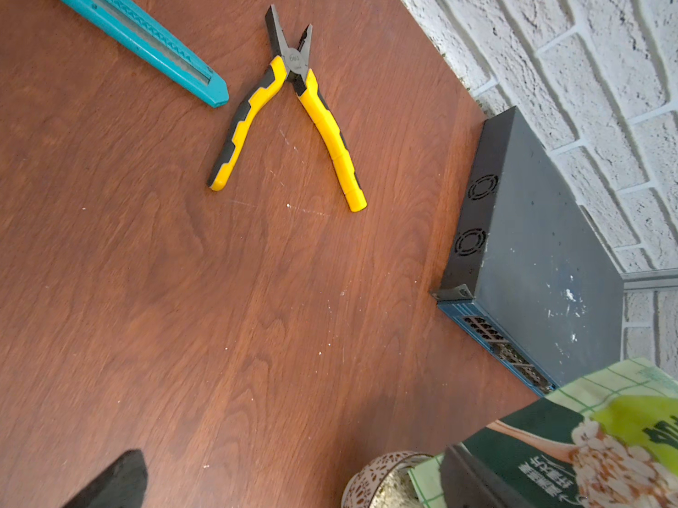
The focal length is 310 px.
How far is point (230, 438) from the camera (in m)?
0.224
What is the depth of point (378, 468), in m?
0.235
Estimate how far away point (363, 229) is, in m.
0.311
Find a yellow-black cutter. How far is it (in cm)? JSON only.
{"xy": [289, 67], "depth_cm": 26.0}
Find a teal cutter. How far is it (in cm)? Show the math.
Location: (181, 71)
Edges: (140, 56), (162, 26)
Size in pixels = √((162 - 140)² + (56 - 26)²) = 37 px
Physical size ≈ 2.7 cm
Depth = focal length · physical size / size in pixels = 310 · 2.7 / 37 = 22.6 cm
